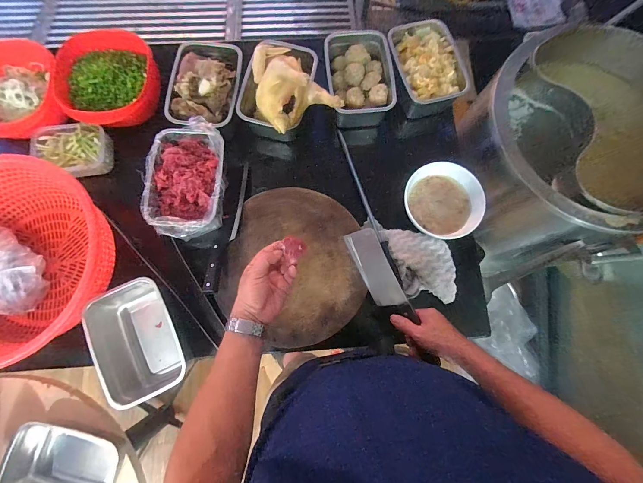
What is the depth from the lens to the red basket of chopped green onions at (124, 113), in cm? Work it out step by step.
Edges: (54, 78), (160, 78)
Physical size across the line of sight ≈ 24.9 cm
Apparent size = 160 - 54 = 106 px
Focal length ≈ 300 px
Distance from the camera = focal length * physical size / apparent size = 300 * 24.9 / 106 = 70.5 cm
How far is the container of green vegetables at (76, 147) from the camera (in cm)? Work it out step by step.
Edges: (29, 150), (114, 150)
Physical size across the line of sight ≈ 19.2 cm
Apparent size = 114 - 29 = 85 px
Distance from the camera = focal length * physical size / apparent size = 300 * 19.2 / 85 = 67.8 cm
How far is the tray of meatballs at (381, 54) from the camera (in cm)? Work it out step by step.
Edges: (360, 30), (360, 128)
Physical size across the line of sight ≈ 23.6 cm
Apparent size = 128 - 30 = 98 px
Distance from the camera = focal length * physical size / apparent size = 300 * 23.6 / 98 = 72.2 cm
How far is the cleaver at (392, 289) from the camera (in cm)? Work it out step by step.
Edges: (363, 228), (428, 362)
Physical size across the line of sight ≈ 29.6 cm
Apparent size = sqrt((428 - 363)^2 + (362 - 228)^2) = 149 px
Distance from the camera = focal length * physical size / apparent size = 300 * 29.6 / 149 = 59.6 cm
